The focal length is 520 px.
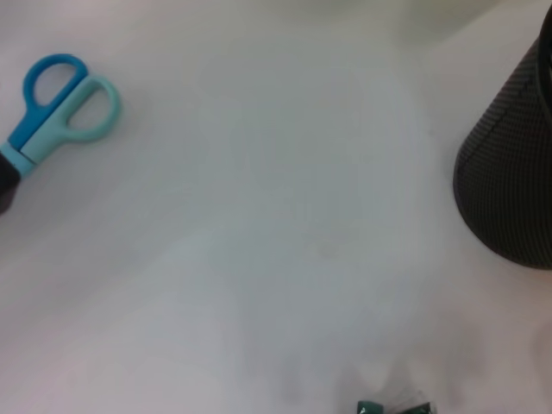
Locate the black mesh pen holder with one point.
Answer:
[517, 172]

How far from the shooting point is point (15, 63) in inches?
10.83

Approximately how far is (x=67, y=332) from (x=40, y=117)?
0.342ft

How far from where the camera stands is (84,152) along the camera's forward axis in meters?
0.259

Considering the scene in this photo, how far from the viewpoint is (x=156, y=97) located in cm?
26.5

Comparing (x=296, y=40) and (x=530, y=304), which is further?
(x=296, y=40)

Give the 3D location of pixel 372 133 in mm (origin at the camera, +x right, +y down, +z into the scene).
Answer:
(44, -37, 254)

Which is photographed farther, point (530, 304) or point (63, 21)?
point (63, 21)

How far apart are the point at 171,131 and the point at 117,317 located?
0.093 m

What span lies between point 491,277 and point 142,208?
0.163m

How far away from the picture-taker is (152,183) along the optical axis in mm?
253

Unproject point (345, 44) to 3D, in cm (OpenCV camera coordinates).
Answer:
(3.3, -8.4, 26.8)

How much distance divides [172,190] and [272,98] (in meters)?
0.068

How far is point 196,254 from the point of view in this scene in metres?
0.242

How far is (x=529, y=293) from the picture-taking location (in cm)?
23.0

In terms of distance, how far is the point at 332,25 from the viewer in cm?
27.2

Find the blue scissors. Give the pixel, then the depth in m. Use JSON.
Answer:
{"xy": [52, 103], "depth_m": 0.258}

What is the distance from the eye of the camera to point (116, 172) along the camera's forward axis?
25.5 centimetres
